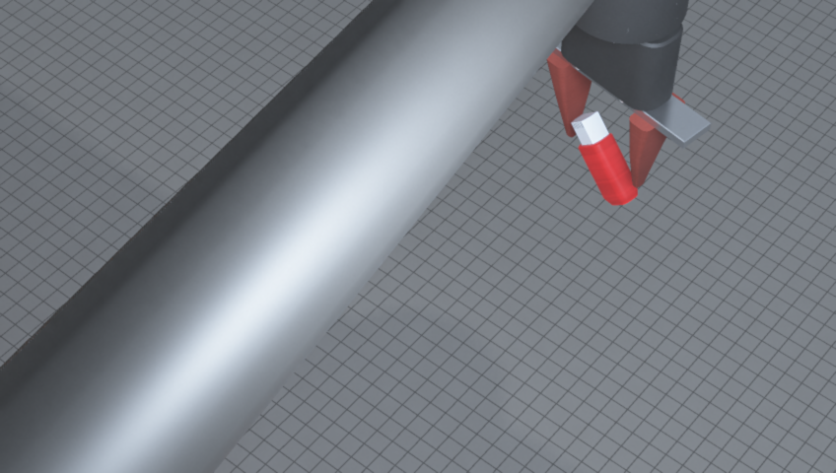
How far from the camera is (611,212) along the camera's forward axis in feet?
6.847

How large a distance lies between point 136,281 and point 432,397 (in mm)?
1446

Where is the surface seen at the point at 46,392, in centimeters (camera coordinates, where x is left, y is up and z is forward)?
(9.8, -4.1, 44.0)

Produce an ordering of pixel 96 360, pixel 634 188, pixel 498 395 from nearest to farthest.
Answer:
pixel 96 360 < pixel 634 188 < pixel 498 395

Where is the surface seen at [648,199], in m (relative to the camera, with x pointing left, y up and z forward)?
(-0.290, 0.047, 2.101)

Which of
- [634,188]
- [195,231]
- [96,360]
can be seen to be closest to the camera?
[96,360]

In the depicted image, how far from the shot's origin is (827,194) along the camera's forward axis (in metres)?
2.107

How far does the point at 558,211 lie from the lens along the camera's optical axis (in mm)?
2088

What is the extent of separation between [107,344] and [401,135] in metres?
0.142

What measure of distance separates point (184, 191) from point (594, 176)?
500 mm

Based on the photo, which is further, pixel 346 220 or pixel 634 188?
pixel 634 188

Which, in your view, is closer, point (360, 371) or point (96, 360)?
point (96, 360)

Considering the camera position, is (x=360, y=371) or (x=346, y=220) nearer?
(x=346, y=220)

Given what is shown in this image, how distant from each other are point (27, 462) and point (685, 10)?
53.9cm

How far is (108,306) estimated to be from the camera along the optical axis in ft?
1.533

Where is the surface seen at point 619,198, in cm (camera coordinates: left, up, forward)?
(-11.8, 2.2, 97.9)

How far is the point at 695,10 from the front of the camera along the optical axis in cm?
232.4

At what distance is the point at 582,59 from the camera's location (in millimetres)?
919

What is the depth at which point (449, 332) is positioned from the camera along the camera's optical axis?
1967 millimetres

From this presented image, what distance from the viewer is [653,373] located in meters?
1.930

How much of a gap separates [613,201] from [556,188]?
44.42 inches

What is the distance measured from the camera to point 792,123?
2.186m

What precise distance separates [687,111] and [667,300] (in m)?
1.111
